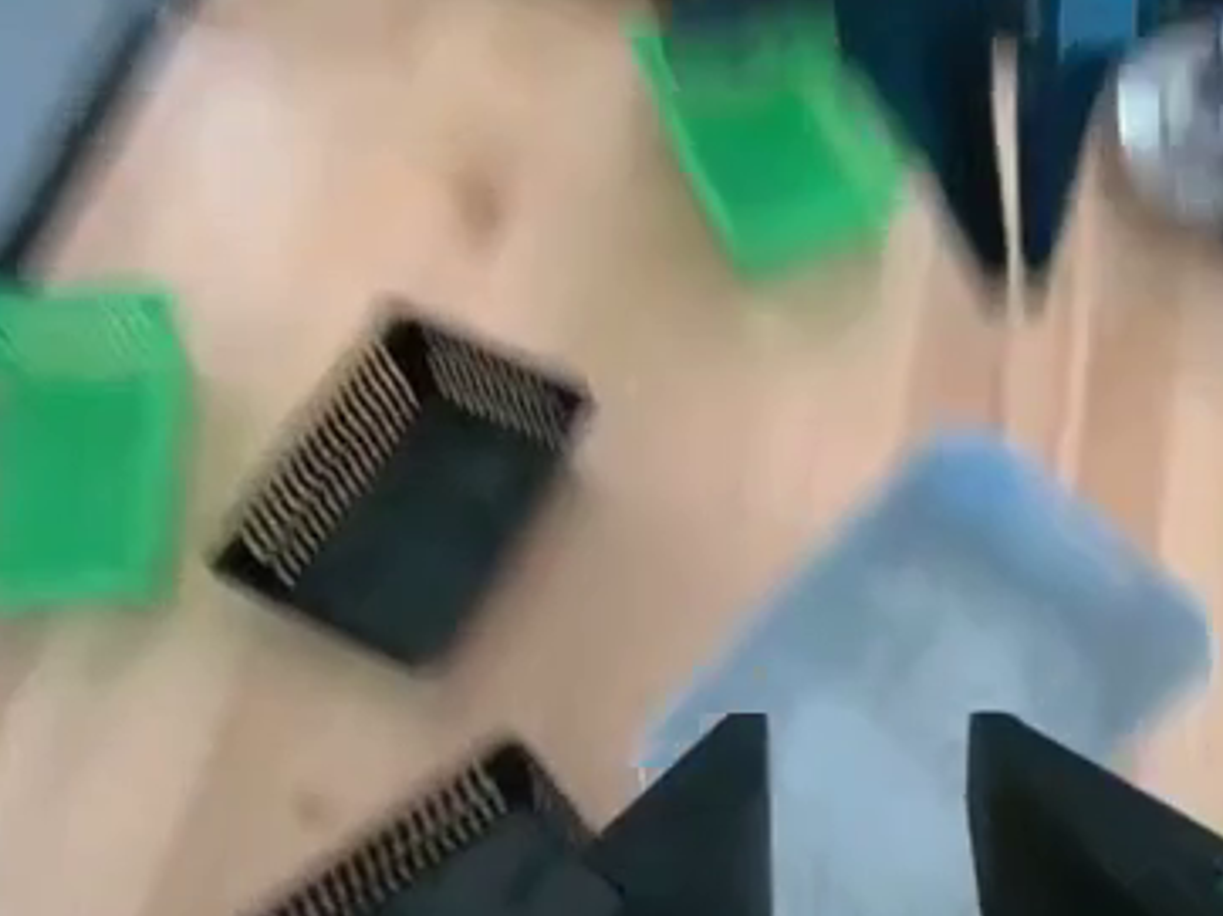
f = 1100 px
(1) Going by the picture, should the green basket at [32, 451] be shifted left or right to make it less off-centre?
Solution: Right
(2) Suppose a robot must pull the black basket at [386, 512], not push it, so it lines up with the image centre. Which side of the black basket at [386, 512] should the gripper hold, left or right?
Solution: Right
